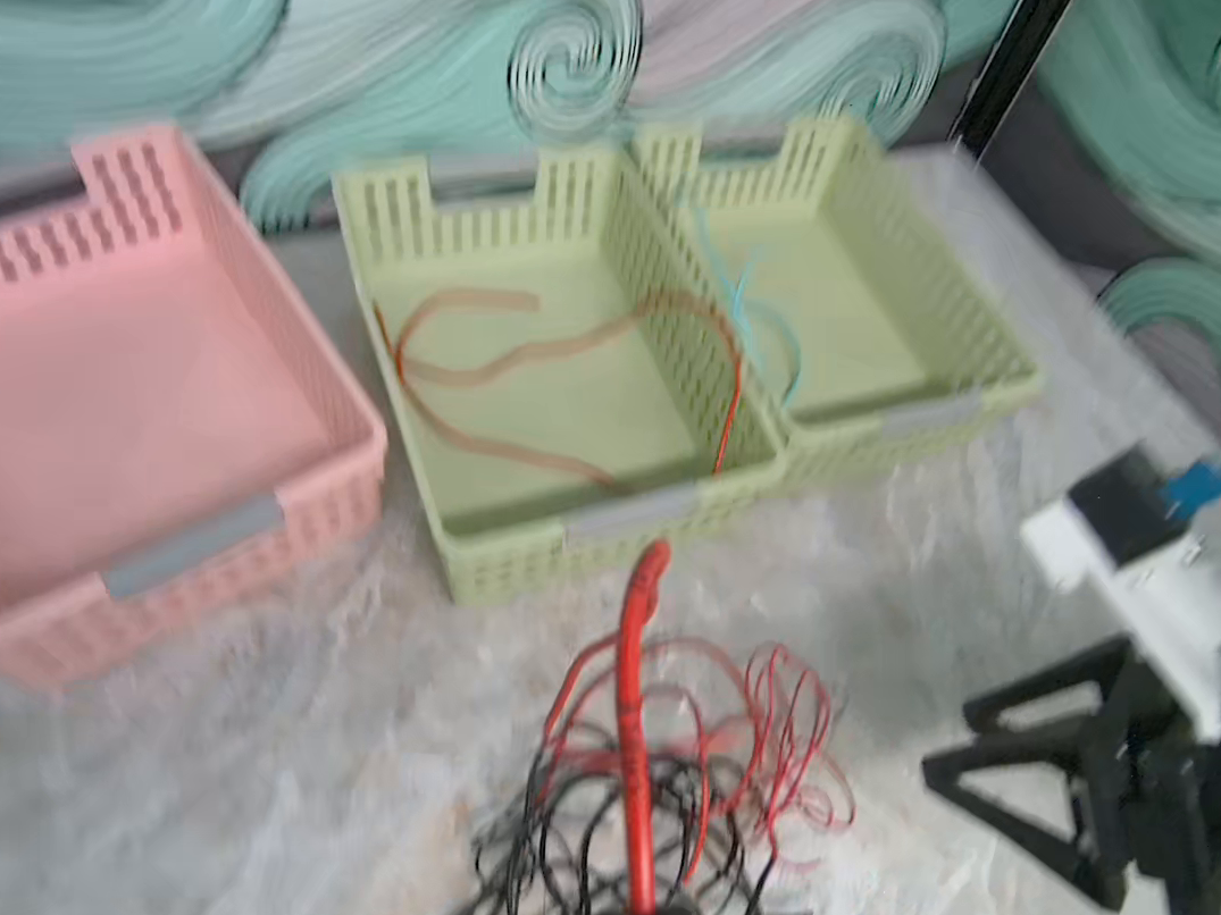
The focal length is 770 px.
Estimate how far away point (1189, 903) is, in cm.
25.4
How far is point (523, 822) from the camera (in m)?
0.400
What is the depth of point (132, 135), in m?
0.494
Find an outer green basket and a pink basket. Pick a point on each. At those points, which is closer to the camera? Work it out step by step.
Outer green basket: at (583, 245), depth ≈ 62.5 cm
Pink basket: at (114, 429), depth ≈ 47.3 cm
Comparison: 47.3 < 62.5
Answer: pink basket
